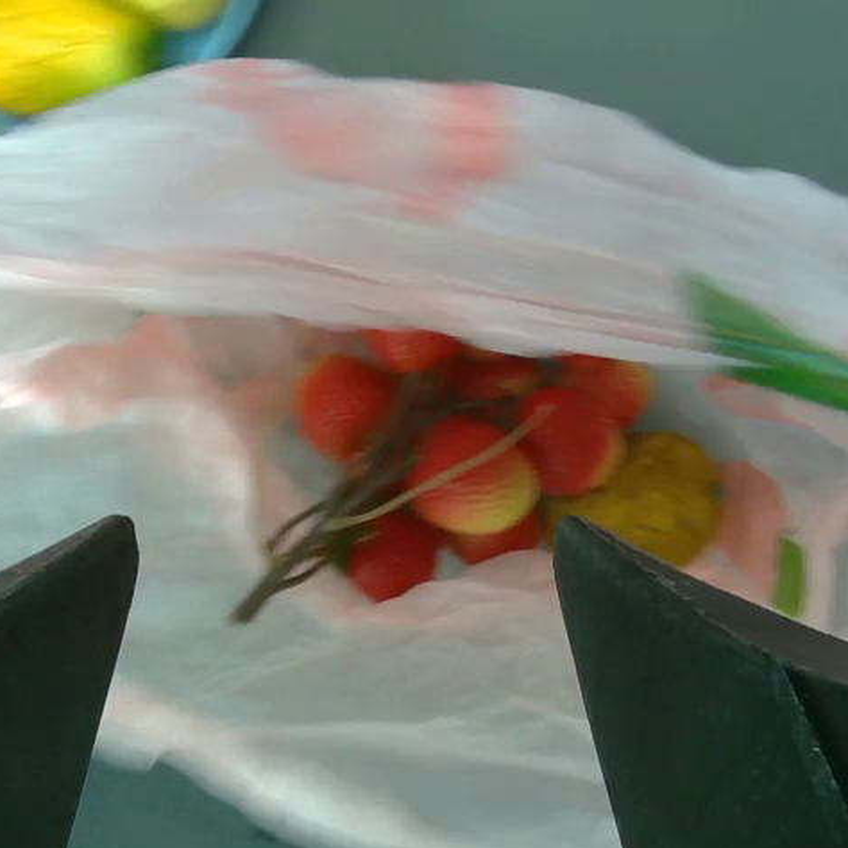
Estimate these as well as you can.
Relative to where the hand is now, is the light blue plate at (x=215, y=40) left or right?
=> left
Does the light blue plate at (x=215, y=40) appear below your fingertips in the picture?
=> no
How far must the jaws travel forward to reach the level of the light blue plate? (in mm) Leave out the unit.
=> 252
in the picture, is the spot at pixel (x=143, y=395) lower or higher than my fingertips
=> higher
